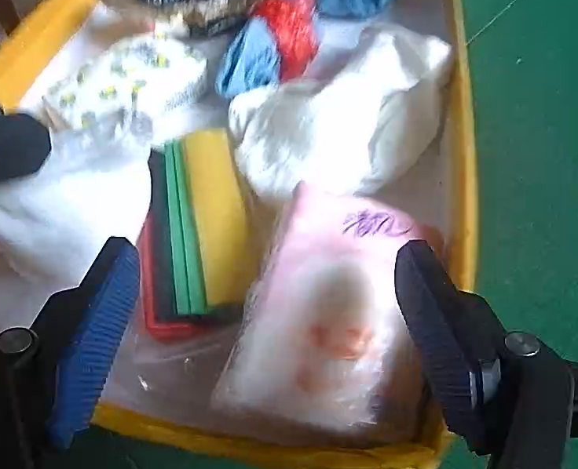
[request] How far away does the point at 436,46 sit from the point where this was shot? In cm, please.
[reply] 18.3 cm
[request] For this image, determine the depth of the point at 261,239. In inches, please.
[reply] 6.7 in
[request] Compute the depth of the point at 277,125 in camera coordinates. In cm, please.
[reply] 17.8 cm
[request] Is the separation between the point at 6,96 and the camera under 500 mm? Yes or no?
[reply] yes
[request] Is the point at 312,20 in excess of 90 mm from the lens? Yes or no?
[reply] yes
